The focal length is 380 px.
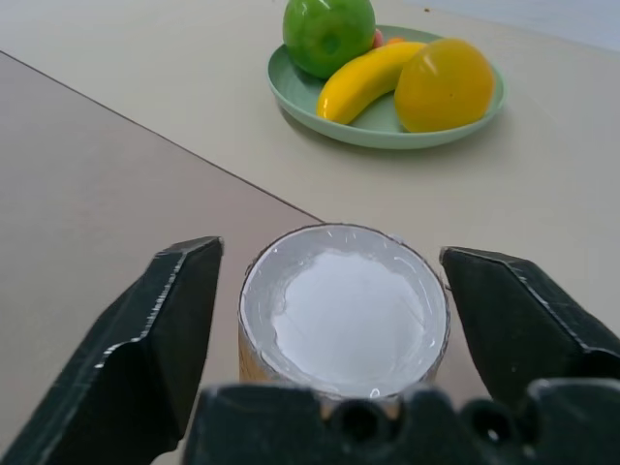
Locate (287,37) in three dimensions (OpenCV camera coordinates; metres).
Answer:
(-0.015, -0.165, 0.323)

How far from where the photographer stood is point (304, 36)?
0.309 meters

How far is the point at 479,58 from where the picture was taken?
0.867 ft

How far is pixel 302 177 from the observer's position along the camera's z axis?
0.880ft

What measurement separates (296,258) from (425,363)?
0.141ft

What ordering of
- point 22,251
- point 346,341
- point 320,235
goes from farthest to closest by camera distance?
1. point 22,251
2. point 320,235
3. point 346,341

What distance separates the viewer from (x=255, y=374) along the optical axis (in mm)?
91

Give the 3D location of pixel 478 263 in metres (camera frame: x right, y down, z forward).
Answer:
(0.039, 0.007, 0.086)

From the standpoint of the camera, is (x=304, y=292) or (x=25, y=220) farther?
(x=25, y=220)

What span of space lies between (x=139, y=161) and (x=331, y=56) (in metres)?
0.173

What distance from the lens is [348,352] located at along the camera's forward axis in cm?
9.2

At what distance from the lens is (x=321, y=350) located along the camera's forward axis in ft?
0.302

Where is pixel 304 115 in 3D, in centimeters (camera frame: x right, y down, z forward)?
(0.0, -8.3, 27.6)

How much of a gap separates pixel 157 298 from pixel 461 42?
0.924 ft

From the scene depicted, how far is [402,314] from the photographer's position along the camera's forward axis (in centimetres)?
9.9

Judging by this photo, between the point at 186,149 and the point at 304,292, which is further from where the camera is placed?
the point at 186,149

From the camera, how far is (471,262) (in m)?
0.089

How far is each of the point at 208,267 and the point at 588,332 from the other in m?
0.074

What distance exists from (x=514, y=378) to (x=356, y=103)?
9.97 inches

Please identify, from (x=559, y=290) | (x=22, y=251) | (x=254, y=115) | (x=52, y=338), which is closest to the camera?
(x=559, y=290)

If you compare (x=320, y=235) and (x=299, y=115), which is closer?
(x=320, y=235)

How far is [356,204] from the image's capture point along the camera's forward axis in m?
0.250

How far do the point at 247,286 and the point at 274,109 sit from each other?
0.259 m
